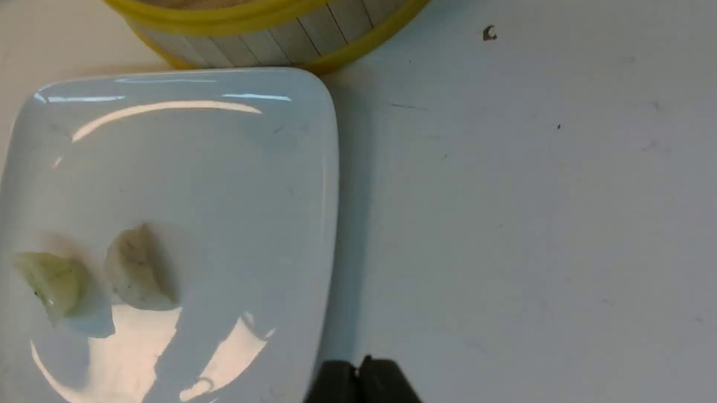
[request] Which of the spot at pixel 150,130 or the spot at pixel 686,26 is the shorter distance from the camera? Use a full sentence.
[reply] The spot at pixel 150,130 and the spot at pixel 686,26 differ in depth, and the closer of them is the spot at pixel 686,26.
[request] What's the depth of the plate seen at 262,180 in this frame? Use a full sentence.
[reply] The plate seen at 262,180 has a depth from the camera of 403 mm.
[request] what is distance between the plate seen at 262,180 and the spot at pixel 226,189
Use a full sentence.
[reply] The plate seen at 262,180 and the spot at pixel 226,189 are 24 mm apart.
[request] i need the depth for the spot at pixel 266,120
Use a full sentence.
[reply] From the lens, the spot at pixel 266,120 is about 414 mm away.
[request] distance camera the spot at pixel 235,252
Use a full sentence.
[reply] The range from the camera to the spot at pixel 235,252 is 394 mm.
